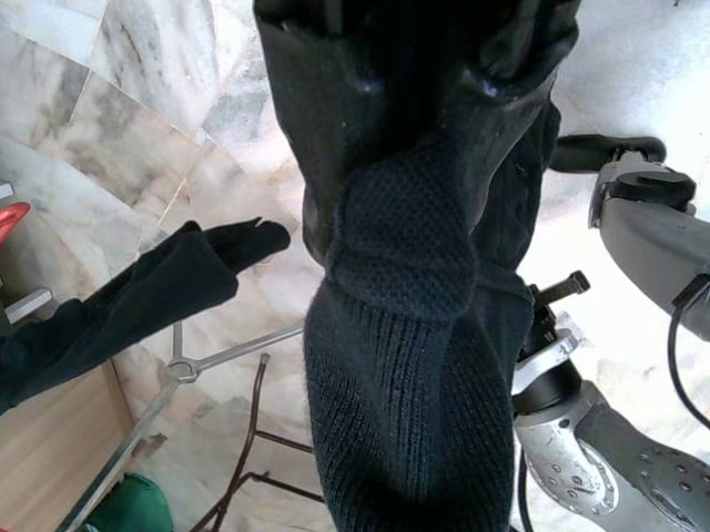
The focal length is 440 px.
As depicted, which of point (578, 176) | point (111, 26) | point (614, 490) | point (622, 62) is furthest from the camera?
point (111, 26)

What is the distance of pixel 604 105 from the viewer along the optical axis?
0.718 m

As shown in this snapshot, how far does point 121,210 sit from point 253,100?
0.530m

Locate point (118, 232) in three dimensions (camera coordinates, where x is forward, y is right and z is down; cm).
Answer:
(124.1, -66.6, -11.5)

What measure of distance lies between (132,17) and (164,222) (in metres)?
0.473

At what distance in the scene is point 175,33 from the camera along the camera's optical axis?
0.913 meters

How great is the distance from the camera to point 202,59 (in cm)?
92.2

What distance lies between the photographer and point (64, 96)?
107.1 cm

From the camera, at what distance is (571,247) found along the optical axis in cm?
87.8

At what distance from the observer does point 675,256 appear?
1.086 ft

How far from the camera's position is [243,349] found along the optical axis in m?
1.102

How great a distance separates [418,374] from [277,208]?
101.4 centimetres

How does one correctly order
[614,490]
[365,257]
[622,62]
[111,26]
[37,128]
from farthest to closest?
[37,128], [111,26], [622,62], [614,490], [365,257]

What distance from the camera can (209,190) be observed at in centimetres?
107.5

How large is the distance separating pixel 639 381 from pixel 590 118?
630 millimetres

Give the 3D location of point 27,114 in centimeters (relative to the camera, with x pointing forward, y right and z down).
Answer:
(113.2, -84.2, -40.8)

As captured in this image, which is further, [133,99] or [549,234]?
[133,99]

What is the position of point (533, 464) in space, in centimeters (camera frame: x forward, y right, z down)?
(31.6, 12.8, 13.8)

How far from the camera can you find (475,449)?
68mm

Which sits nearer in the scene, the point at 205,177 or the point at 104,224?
the point at 205,177

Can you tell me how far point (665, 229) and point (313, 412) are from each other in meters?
0.389

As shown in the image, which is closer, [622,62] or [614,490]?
[614,490]

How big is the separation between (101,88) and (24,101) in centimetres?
25.7
